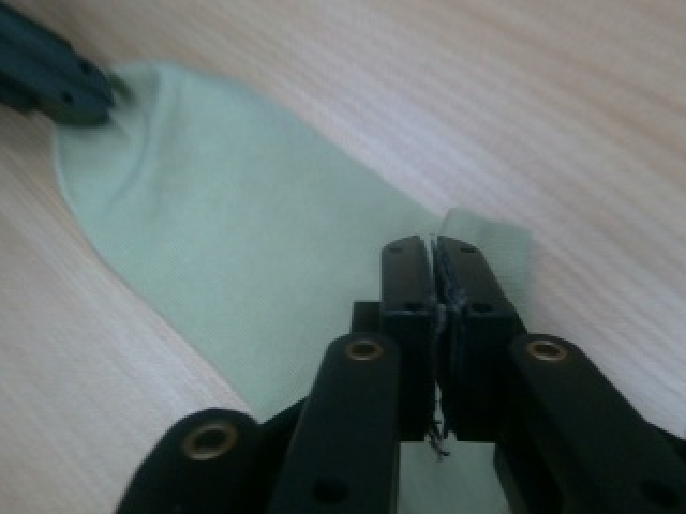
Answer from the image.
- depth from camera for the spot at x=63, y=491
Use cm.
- Roughly 13.5 cm.
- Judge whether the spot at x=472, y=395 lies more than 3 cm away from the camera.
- Yes.
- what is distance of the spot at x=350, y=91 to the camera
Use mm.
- Roughly 167 mm.
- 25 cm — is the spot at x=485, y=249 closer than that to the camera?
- Yes.
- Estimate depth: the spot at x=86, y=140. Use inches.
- Roughly 6.9 in.
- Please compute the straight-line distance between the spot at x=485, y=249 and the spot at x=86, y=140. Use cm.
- Roughly 14.5 cm.
